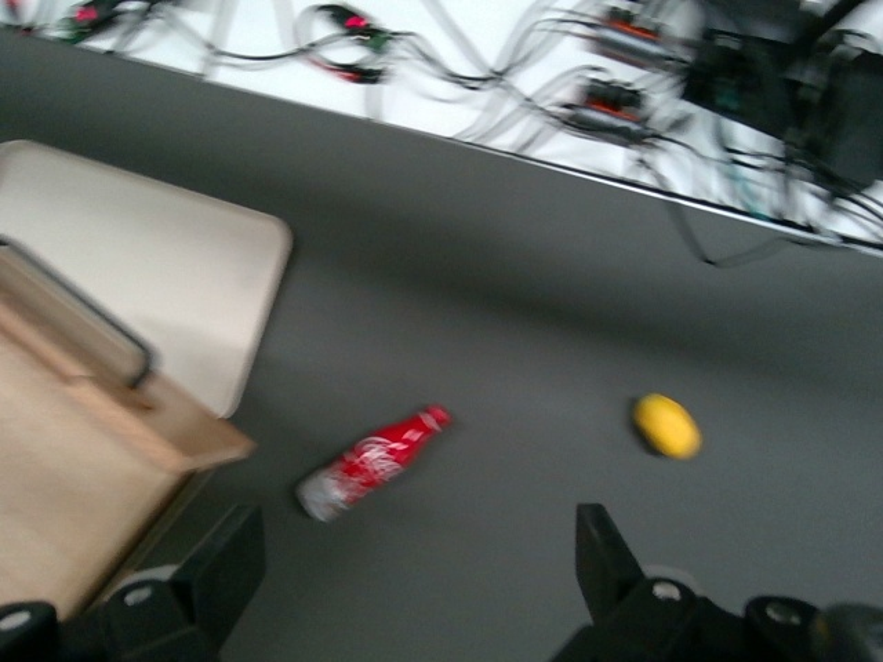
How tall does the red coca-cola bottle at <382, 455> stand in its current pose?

4.9 centimetres

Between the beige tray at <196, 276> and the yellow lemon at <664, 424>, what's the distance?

61.0 centimetres

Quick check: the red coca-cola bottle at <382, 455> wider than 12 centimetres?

No

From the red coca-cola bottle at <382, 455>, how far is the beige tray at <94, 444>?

34.4 centimetres

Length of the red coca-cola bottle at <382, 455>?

20.0 centimetres

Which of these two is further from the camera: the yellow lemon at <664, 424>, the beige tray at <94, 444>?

The yellow lemon

